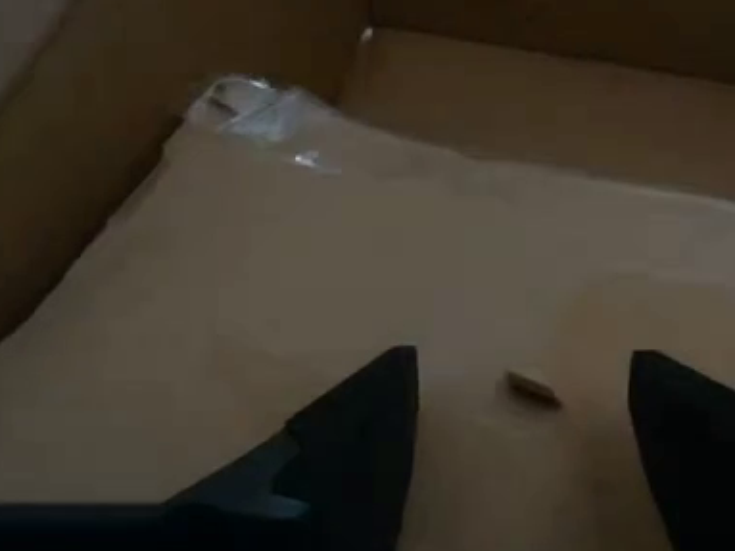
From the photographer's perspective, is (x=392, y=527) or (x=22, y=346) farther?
(x=22, y=346)

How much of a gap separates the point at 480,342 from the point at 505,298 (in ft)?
0.038

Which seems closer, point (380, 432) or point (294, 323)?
point (380, 432)

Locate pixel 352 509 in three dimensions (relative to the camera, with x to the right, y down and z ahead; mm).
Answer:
(-1, 26, 70)

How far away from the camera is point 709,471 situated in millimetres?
73

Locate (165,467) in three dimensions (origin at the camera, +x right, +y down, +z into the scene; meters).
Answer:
(-0.035, 0.034, 0.117)

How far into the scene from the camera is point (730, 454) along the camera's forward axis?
0.068 metres

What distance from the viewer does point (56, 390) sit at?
0.418 ft

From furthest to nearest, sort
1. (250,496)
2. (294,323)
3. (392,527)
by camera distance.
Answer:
1. (294,323)
2. (392,527)
3. (250,496)

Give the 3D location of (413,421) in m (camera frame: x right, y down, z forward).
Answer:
(0.007, 0.023, 0.098)

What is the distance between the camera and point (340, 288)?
0.135m

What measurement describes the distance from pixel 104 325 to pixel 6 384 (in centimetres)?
1.9

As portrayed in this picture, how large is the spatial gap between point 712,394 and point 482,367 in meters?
0.048

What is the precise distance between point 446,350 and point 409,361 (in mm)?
25

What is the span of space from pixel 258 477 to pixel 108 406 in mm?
70

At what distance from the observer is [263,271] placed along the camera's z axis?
0.138 m

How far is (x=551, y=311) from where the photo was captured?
12.5cm

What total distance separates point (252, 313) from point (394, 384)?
0.051 m

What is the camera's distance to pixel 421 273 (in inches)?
5.30

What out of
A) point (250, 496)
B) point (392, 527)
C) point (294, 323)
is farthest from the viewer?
point (294, 323)

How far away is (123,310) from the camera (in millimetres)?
136

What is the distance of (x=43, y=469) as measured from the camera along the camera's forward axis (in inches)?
4.66
